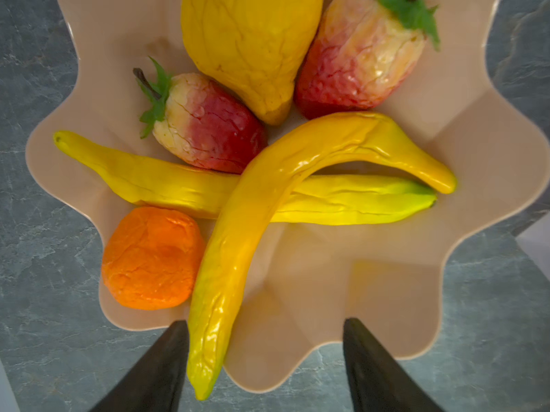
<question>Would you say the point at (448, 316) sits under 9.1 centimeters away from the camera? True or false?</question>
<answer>false</answer>
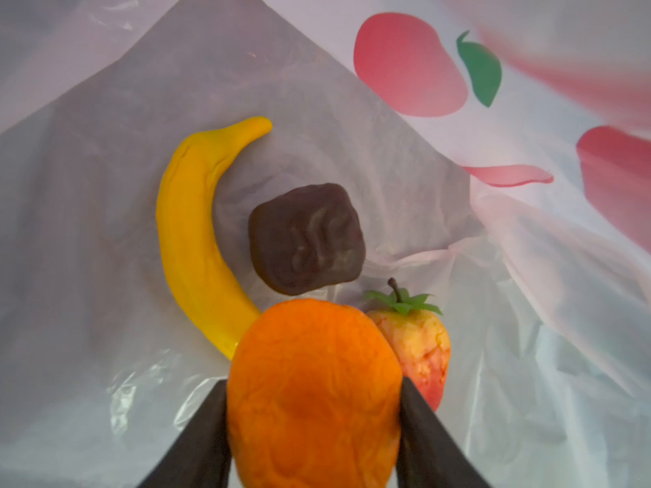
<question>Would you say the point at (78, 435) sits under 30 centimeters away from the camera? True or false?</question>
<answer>true</answer>
